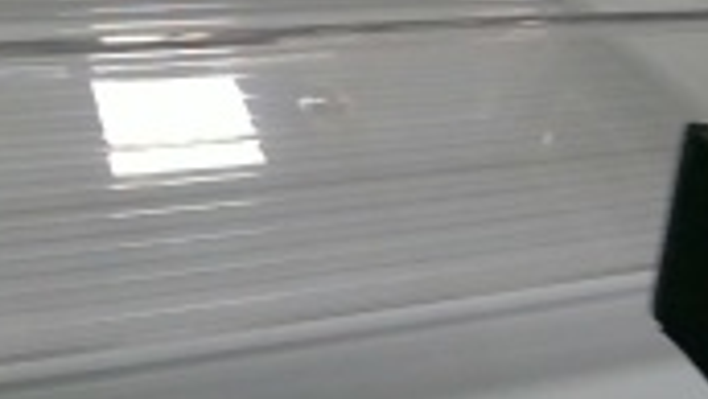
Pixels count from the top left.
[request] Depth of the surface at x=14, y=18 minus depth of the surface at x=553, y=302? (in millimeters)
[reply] 45
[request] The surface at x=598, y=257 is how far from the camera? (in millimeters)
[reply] 249
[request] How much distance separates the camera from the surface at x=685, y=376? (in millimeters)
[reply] 226
